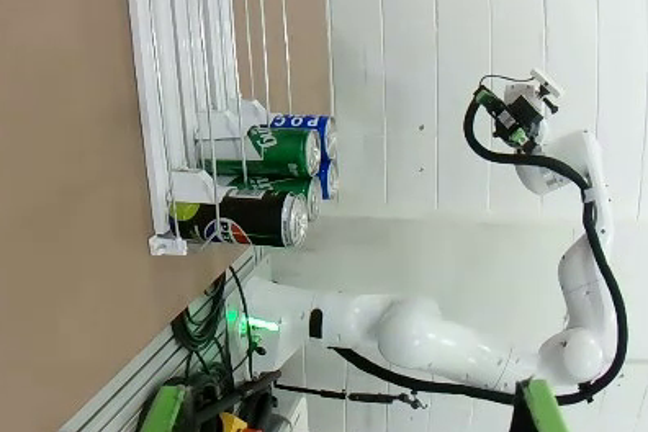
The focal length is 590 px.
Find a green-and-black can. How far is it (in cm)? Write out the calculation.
Location: (277, 153)
Edge pixels: (202, 152), (319, 152)
Size in the image = 319 − 202 = 117 px
True size ≈ 13.1 cm
Depth = focal length × true size ÷ size in the image = 590 × 13.1 ÷ 117 = 66.1 cm
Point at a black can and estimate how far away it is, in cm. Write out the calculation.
Location: (256, 218)
Edge pixels: (170, 212), (307, 221)
Size in the image = √((307 − 170)² + (221 − 212)²) = 137 px
True size ≈ 13.8 cm
Depth = focal length × true size ÷ size in the image = 590 × 13.8 ÷ 137 = 59.4 cm
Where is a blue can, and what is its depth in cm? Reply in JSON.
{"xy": [318, 121], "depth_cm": 67.9}
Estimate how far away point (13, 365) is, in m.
0.419
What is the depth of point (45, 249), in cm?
45.1
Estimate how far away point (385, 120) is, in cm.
209.0
